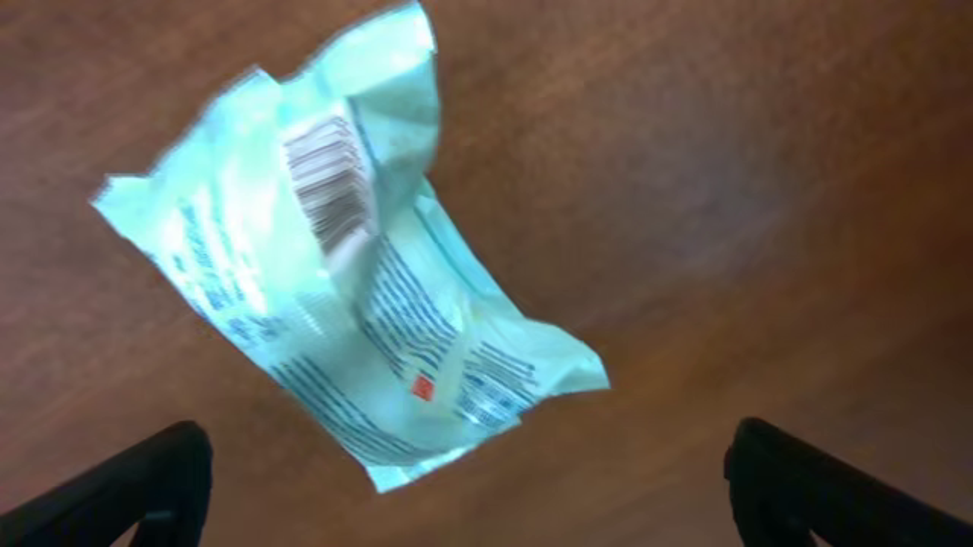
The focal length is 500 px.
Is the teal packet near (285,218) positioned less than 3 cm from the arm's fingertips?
Nope
